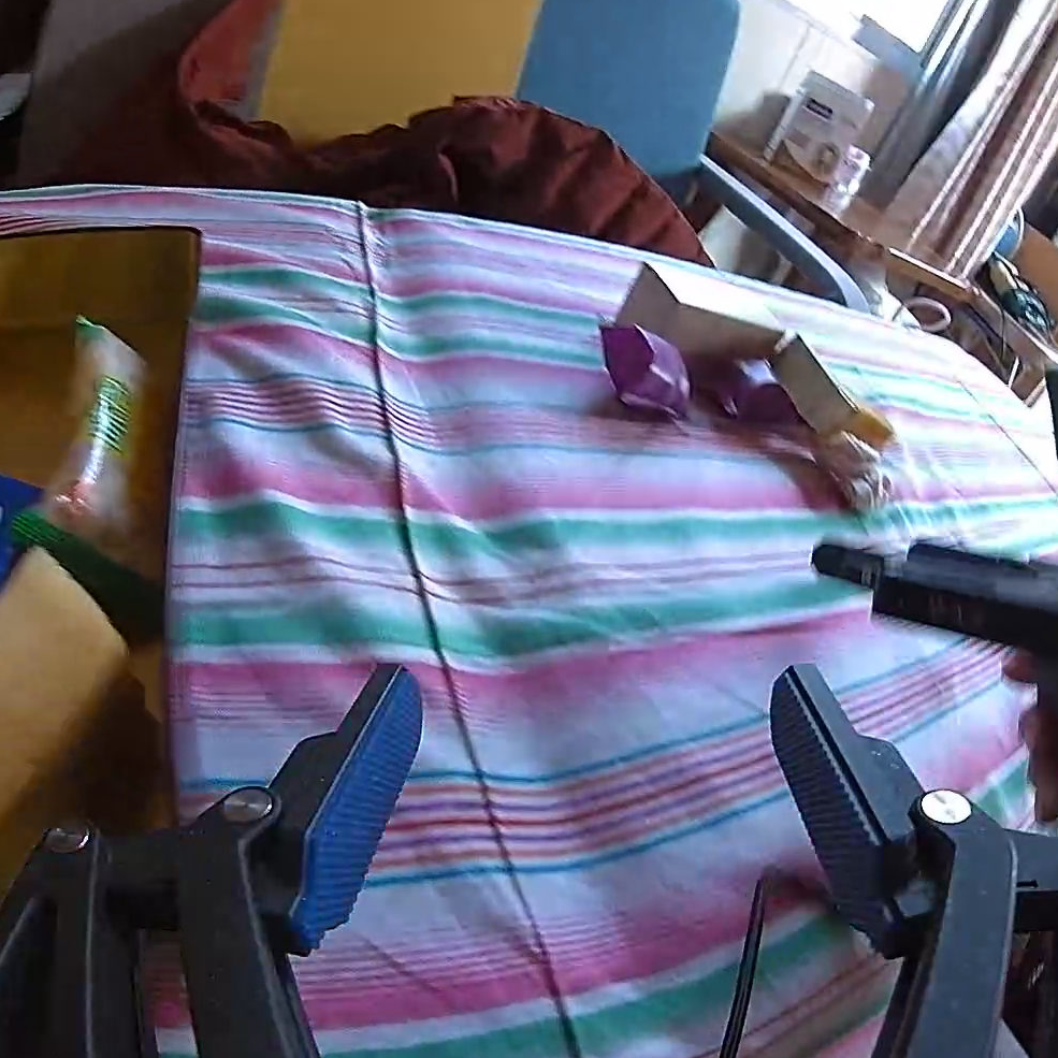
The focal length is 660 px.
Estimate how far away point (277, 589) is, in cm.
19.6
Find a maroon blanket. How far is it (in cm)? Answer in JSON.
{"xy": [498, 159], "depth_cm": 60.5}
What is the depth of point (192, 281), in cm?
24.7
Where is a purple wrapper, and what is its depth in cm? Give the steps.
Location: (648, 373)
Edges: (645, 330), (645, 411)
Span in the image = 411 − 330 = 81 px
Physical span ≈ 4.4 cm
Depth = focal length × physical span / span in the image = 660 × 4.4 / 81 = 35.9 cm
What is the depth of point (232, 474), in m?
0.220
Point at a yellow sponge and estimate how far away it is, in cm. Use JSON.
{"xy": [39, 668], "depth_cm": 9.6}
